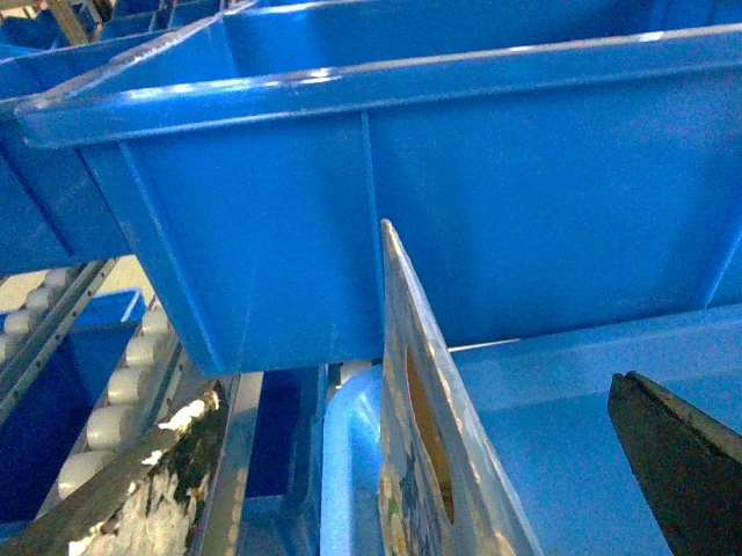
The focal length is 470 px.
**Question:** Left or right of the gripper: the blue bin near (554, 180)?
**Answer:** Confirmed: right.

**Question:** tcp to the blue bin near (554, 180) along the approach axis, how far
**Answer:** About 141 mm along the axis.

